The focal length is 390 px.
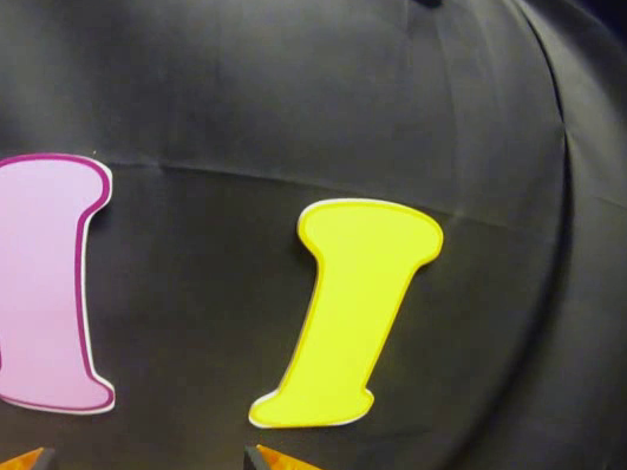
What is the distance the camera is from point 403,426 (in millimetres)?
468

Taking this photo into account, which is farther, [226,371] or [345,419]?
[345,419]

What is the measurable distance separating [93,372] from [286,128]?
1.066 feet

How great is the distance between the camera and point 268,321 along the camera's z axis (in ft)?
1.16

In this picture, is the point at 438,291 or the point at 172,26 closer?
the point at 172,26

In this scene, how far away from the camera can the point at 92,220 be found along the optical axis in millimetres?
279

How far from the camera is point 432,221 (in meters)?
0.39

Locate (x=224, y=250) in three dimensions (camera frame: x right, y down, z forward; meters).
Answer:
(-0.077, 0.016, 0.324)

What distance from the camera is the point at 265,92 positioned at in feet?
1.02

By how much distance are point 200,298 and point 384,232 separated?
0.19 m

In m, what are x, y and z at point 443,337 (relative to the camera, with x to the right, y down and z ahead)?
(0.170, 0.127, 0.438)

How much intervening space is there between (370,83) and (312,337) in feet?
0.94

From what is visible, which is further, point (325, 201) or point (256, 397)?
point (256, 397)

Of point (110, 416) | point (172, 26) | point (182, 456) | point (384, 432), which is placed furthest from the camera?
point (384, 432)

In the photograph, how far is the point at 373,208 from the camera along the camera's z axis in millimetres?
360

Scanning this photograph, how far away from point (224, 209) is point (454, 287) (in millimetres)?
278

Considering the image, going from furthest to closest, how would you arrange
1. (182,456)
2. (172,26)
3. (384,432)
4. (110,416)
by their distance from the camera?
(384,432) > (182,456) > (110,416) > (172,26)

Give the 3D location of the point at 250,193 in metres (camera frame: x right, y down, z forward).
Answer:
(-0.052, -0.040, 0.322)

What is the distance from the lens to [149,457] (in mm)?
357

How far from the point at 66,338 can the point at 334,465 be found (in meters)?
0.42

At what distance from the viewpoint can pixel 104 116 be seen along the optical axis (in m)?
0.27

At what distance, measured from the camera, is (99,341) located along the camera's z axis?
0.30 m

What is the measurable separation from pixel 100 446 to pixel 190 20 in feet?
1.75
